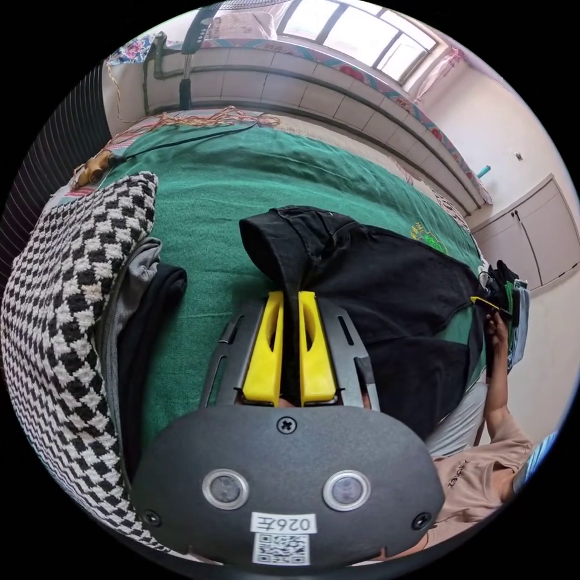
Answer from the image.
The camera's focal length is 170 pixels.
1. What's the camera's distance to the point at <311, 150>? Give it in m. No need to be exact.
The distance between the lens and the point at <311, 150> is 0.41 m.
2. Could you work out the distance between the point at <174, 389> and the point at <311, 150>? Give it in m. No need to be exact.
Straight-line distance, the point at <174, 389> to the point at <311, 150>: 0.66 m.
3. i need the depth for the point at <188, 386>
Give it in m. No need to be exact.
Seen from the camera, the point at <188, 386> lies at a depth of 0.20 m.
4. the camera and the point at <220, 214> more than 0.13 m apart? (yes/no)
yes
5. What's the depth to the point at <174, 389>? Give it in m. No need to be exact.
The point at <174, 389> is at a depth of 0.19 m.
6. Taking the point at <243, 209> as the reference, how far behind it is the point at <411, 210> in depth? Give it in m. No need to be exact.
Measured from the camera, the point at <411, 210> sits behind the point at <243, 209> by 0.22 m.
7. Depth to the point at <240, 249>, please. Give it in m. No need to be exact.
In camera coordinates, the point at <240, 249> has a depth of 0.29 m.
